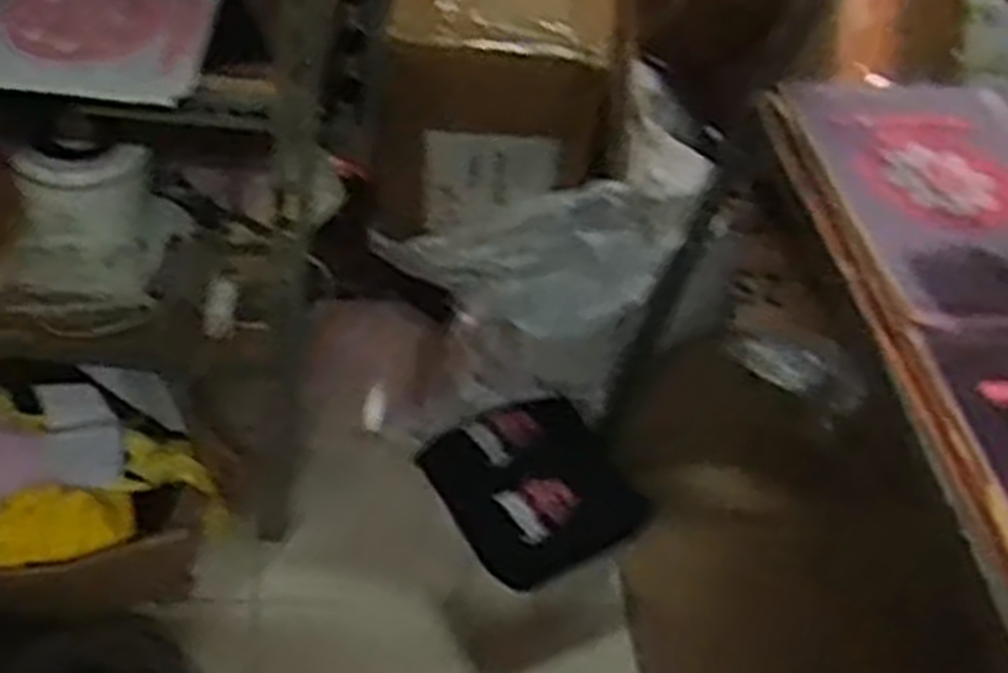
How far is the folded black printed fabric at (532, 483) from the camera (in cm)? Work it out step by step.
Endpoints: (482, 411), (583, 566)
True span: about 24.5 cm
Apparent span = sqrt((583 - 482)^2 + (566 - 411)^2) = 185 px
Focal length: about 1130 px
Distance = focal length * true span / apparent span = 1130 * 24.5 / 185 = 149.6 cm
